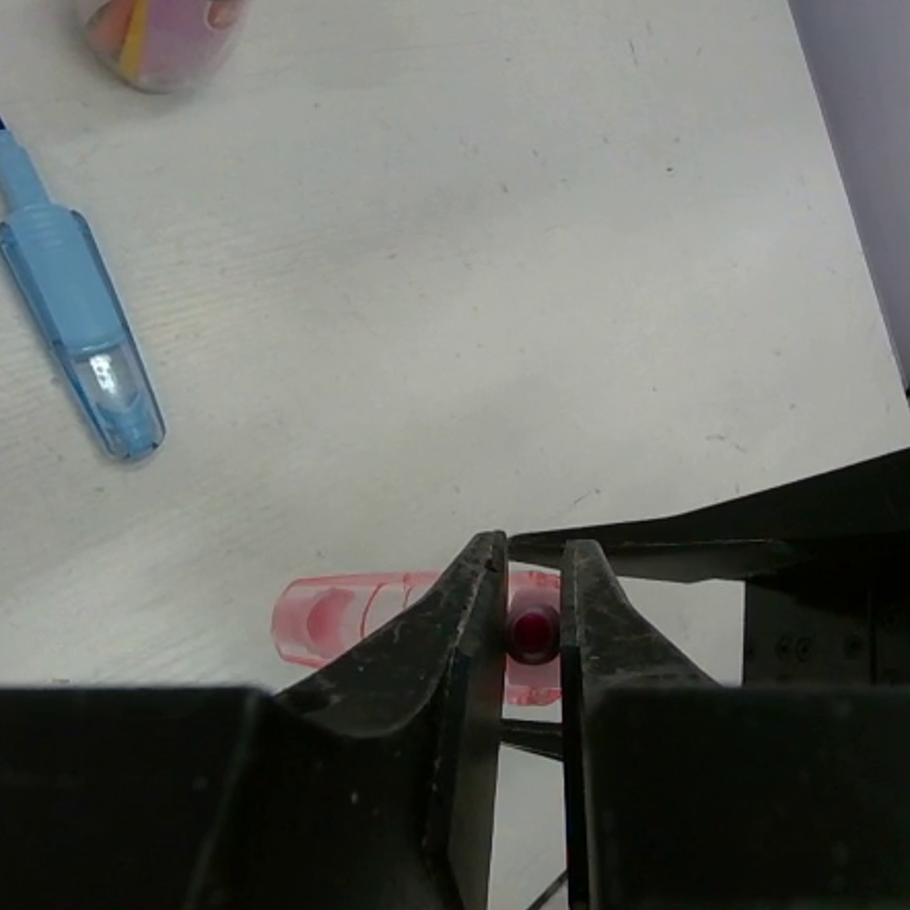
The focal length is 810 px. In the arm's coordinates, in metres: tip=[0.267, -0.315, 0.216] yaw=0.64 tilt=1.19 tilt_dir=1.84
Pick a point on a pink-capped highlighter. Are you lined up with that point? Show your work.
Pink-capped highlighter: pixel (324, 616)
Going straight down, the gripper lands at: (196, 575)
Gap right in the image ≈ -0.011 m (measured in the arm's xy plane; from this camera angle, the point appears right of the landing spot)
Gap up in the image ≈ -0.012 m
Image right, in the arm's axes = (cos(yaw), sin(yaw)) = (cos(0.64), sin(0.64)) = (0.802, 0.597)
Image up, in the arm's axes = (-sin(yaw), cos(yaw)) = (-0.597, 0.802)
Move = gap right · image right + gap up · image up = -0.011 · (0.802, 0.597) + (-0.012) · (-0.597, 0.802) = (-0.002, -0.016) m
Goal = tip + move = (0.267, -0.315) + (-0.002, -0.016) = (0.265, -0.331) m
Distance to move = √((-0.002)² + (-0.016)²) = 0.016 m
Lined up (within 0.02 m)? 0.016 < 0.02, so yes
